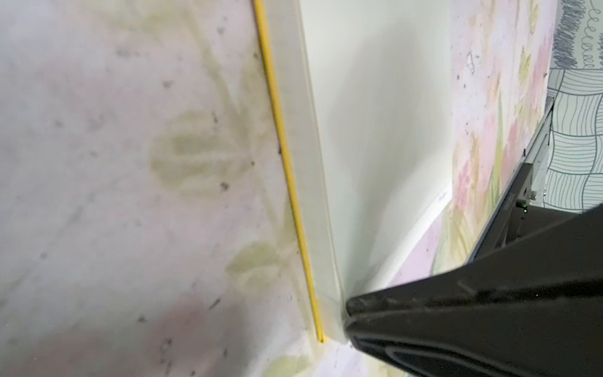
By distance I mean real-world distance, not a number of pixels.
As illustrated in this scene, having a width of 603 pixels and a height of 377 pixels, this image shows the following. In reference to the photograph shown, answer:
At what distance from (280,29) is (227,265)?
52mm

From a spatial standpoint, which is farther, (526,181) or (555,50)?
(555,50)

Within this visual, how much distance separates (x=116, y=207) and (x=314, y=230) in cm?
5.5

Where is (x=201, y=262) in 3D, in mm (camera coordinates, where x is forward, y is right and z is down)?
(88, -21, 15)

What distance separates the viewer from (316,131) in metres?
0.099

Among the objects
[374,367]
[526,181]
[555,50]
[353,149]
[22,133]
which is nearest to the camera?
[22,133]

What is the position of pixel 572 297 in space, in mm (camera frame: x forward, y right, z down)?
(88, 62, 23)

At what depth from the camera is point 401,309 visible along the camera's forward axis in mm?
109

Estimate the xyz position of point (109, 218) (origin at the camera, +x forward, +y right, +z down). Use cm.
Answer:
(7.1, -3.2, 0.5)

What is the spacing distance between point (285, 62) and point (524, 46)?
33.2 centimetres

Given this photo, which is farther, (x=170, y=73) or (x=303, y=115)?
(x=303, y=115)

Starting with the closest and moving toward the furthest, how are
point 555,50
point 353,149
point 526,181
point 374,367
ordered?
1. point 353,149
2. point 374,367
3. point 526,181
4. point 555,50

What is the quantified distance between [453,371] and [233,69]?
98mm

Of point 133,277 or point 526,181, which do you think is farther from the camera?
point 526,181

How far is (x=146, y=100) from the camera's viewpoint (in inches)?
2.85

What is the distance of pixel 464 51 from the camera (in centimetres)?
20.9

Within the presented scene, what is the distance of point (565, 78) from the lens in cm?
55.4

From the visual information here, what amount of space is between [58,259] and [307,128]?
0.187 ft

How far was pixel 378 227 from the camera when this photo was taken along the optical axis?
0.132 m

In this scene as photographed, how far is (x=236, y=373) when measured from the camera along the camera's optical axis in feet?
0.339

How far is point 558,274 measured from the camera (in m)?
0.088

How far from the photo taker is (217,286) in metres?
0.093
